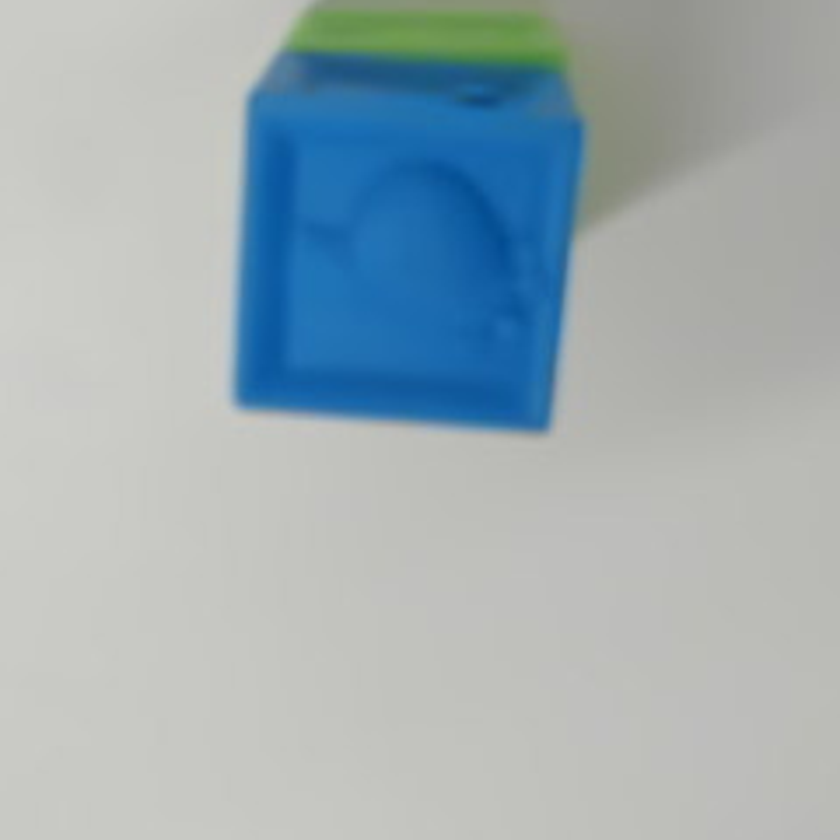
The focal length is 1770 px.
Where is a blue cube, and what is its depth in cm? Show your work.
Position in the image: (414, 187)
Opposite edges: (248, 225), (569, 250)
Apparent size = sqrt((569 - 248)**2 + (250 - 225)**2) = 322 px
Physical size ~ 5.2 cm
Depth = focal length * physical size / apparent size = 1770 * 5.2 / 322 = 28.6 cm
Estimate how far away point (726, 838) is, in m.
0.437
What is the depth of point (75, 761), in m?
0.433
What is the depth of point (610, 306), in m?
0.397
